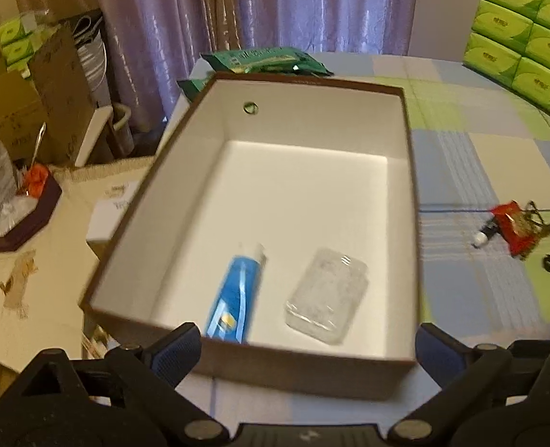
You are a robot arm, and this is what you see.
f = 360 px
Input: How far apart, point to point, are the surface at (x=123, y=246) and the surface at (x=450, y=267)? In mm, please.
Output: 347 mm
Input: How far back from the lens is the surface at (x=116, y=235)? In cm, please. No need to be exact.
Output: 28 cm
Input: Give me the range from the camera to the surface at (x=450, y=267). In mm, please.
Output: 377 mm
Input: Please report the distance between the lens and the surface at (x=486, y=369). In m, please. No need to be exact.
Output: 0.08 m
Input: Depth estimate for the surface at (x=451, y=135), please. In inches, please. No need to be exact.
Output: 21 in
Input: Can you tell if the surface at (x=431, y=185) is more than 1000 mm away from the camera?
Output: No
